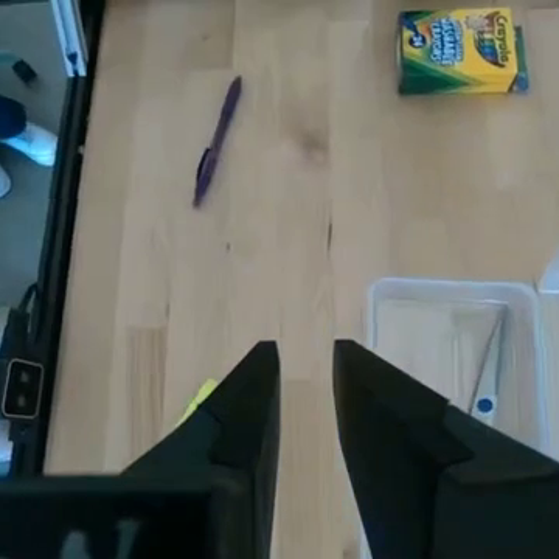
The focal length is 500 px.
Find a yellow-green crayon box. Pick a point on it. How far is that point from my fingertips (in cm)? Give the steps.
Where the fingertips would meet: at (306, 365), depth ≈ 10.9 cm
Yellow-green crayon box: at (460, 50), depth ≈ 44.7 cm
Ahead = object depth - fingertip depth = 44.7 - 10.9 = 33.8 cm
Right of the fingertips ≈ 17.1 cm
Down from the fingertips ≈ -22.4 cm
Total distance = sqrt(ahead^2 + right^2 + down^2) = sqrt(33.8^2 + 17.1^2 + (-22.4)^2) = 44.0 cm
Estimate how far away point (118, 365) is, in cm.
43.1
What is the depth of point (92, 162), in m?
0.493
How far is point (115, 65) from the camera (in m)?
0.523
